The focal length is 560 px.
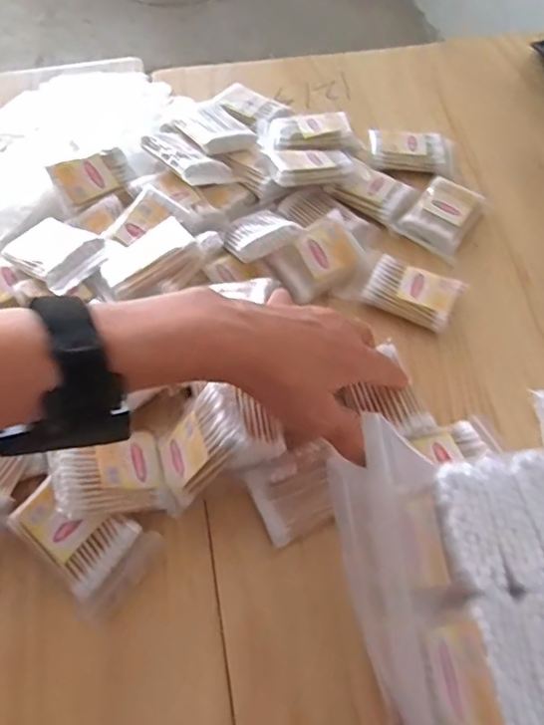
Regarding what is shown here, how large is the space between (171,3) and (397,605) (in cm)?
191.6

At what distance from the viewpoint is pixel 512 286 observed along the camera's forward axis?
0.493 meters

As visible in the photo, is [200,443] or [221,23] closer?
[200,443]

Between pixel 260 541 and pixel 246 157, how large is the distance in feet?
1.168

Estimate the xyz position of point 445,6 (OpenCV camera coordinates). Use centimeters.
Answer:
(51.7, -106.0, 166.6)

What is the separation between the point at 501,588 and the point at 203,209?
1.257ft

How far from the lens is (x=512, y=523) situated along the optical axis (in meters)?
0.239

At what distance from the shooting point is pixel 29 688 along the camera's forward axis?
337 millimetres

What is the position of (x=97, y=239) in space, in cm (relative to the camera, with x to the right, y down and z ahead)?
(-14.2, -10.0, 45.4)

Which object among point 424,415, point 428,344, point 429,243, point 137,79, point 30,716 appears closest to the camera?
point 30,716

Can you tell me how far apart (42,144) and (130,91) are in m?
0.122

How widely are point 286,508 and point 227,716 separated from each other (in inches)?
4.96

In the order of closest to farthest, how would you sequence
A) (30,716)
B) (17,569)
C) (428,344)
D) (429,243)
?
(30,716)
(17,569)
(428,344)
(429,243)

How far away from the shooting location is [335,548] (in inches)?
14.54

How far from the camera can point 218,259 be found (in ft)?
1.573

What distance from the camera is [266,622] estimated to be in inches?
13.88

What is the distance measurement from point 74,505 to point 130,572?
0.058 metres

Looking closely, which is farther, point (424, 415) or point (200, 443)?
point (424, 415)

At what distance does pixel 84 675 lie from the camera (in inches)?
13.39

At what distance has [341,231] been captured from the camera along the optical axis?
0.479 meters

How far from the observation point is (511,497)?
24.4 centimetres

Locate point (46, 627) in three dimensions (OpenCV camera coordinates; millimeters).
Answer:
(-142, 167, 352)
